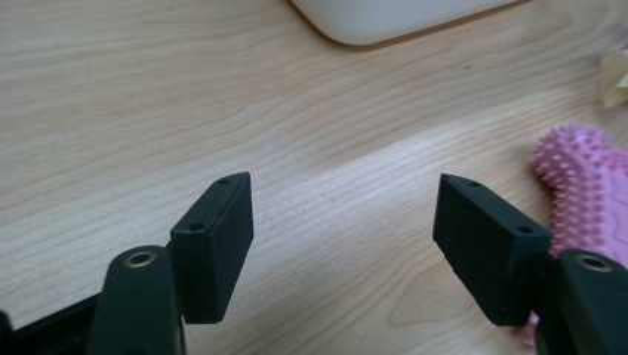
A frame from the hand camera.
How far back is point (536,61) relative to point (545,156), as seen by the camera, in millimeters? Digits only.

69

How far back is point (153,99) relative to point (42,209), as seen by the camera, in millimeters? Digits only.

37

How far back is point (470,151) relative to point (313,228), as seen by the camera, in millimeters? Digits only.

33

